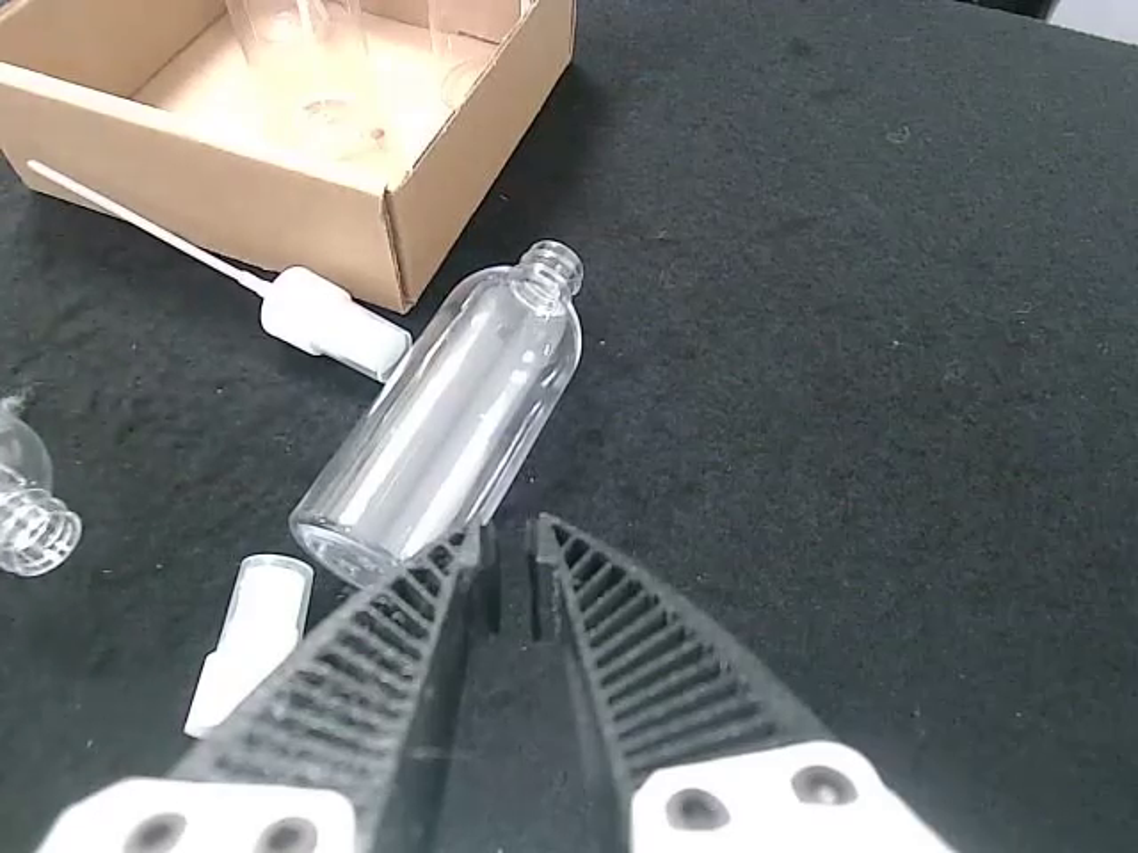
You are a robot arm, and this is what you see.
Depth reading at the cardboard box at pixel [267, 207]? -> 23.6 centimeters
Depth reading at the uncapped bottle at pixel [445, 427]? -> 19.4 centimeters
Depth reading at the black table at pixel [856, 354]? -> 24.8 centimeters
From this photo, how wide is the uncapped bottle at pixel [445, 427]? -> 4.1 centimeters
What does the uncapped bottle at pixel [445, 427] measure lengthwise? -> 10.9 centimeters
